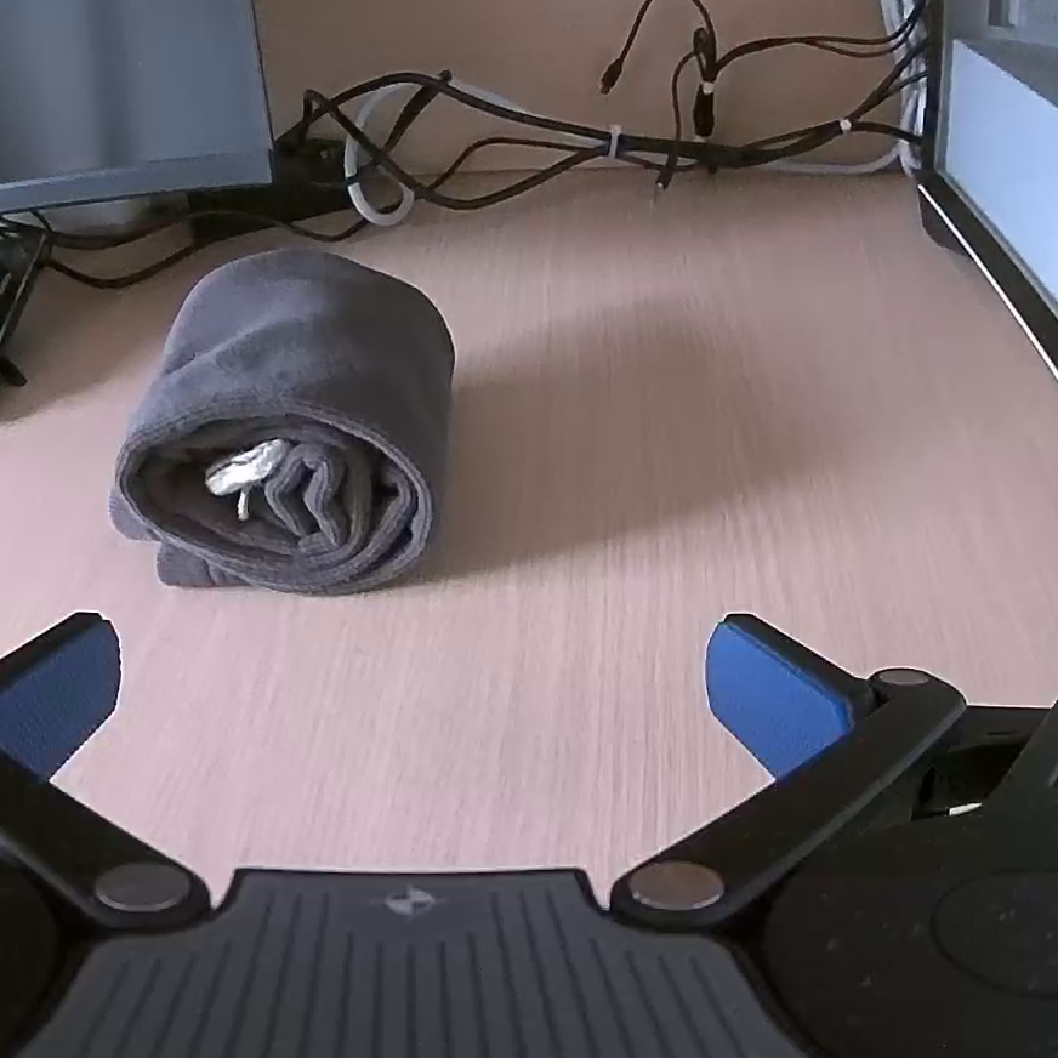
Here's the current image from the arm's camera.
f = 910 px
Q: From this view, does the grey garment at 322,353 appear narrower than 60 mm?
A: No
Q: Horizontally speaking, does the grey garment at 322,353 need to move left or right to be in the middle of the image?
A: Right
